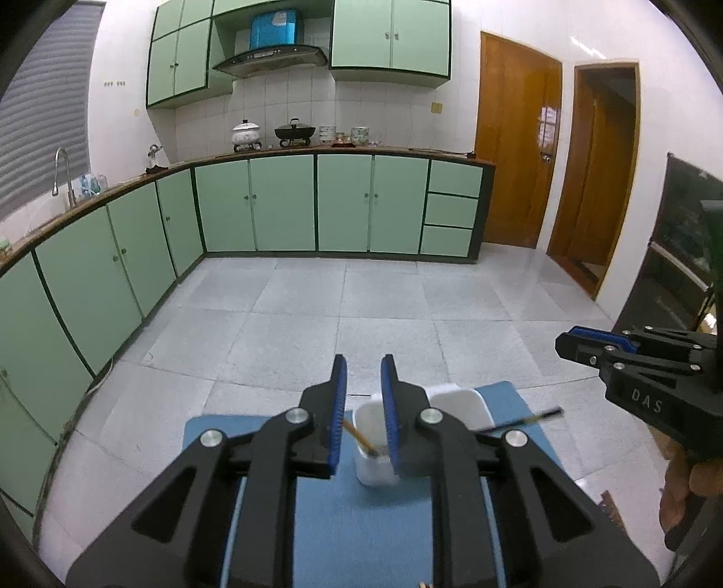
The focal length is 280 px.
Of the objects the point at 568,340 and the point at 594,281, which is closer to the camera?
the point at 568,340

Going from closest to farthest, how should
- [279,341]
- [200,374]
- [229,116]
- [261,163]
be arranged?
[200,374], [279,341], [261,163], [229,116]

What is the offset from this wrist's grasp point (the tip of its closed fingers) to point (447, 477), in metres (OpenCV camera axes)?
(0.021, 0.010, -0.075)

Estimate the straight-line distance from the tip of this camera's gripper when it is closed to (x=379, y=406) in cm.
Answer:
18.0

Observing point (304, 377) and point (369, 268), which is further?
point (369, 268)

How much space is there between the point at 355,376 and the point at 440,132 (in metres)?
1.975

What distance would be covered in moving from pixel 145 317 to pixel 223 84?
5.970 ft

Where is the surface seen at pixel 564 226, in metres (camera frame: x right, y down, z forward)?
(1.996, -0.693, 2.167)

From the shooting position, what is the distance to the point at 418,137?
1962mm

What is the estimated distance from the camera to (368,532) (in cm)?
24.6

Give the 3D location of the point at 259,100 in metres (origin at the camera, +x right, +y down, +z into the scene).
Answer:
(-0.858, -1.619, 1.755)

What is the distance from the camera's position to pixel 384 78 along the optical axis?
1.583m

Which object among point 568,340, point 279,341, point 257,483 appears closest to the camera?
point 257,483

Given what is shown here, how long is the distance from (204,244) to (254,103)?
124.8 cm

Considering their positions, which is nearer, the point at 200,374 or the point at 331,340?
the point at 200,374

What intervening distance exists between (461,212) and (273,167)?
1308mm

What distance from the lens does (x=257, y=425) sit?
0.368 meters

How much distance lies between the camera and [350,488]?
29.8cm

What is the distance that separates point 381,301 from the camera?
155.5 cm

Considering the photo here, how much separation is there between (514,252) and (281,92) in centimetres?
247.7

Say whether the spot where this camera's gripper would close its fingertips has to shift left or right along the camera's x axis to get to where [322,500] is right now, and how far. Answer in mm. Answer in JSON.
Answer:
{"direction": "left", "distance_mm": 52}

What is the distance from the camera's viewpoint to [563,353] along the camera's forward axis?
152mm

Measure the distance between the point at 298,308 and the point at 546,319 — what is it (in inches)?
58.82

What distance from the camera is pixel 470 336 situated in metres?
1.321

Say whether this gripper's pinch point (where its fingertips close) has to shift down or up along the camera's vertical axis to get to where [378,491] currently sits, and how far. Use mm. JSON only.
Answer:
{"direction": "down", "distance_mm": 219}

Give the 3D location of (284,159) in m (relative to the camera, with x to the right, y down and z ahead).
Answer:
(-0.511, -0.881, 1.593)

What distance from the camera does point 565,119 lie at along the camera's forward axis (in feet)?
5.451
